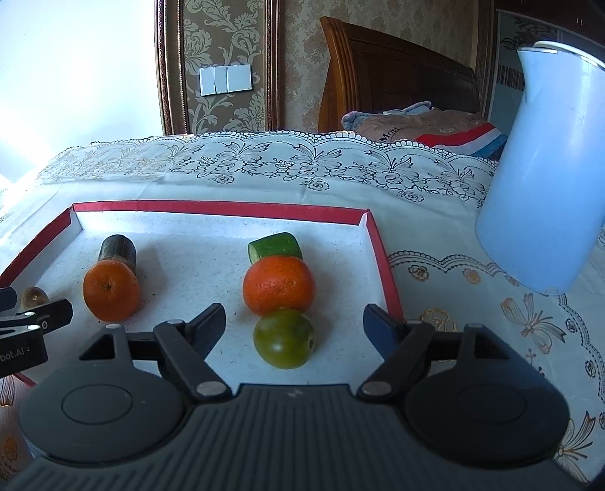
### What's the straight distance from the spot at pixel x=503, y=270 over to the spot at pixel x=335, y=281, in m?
approximately 0.176 m

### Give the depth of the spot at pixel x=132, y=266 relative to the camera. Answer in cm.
approximately 19.3 cm

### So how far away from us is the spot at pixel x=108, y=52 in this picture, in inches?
approximately 21.3 in

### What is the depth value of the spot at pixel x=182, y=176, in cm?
approximately 36.6 cm

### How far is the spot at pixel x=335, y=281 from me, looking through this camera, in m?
approximately 0.208 m

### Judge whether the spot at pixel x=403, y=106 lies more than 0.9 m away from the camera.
yes

